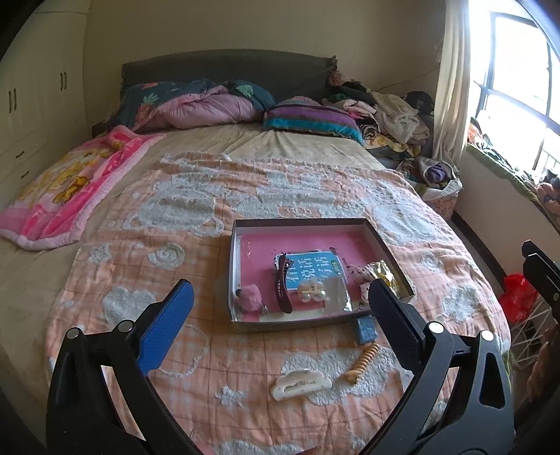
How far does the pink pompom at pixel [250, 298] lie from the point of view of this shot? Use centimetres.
29.8 centimetres
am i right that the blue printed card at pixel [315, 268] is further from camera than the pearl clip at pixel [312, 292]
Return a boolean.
true
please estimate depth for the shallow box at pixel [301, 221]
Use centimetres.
45.9 centimetres
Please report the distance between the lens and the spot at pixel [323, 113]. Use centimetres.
116.5 centimetres
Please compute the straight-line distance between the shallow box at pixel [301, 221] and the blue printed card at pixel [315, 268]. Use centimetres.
11.3 centimetres
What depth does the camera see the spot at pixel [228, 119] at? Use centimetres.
119.6 centimetres
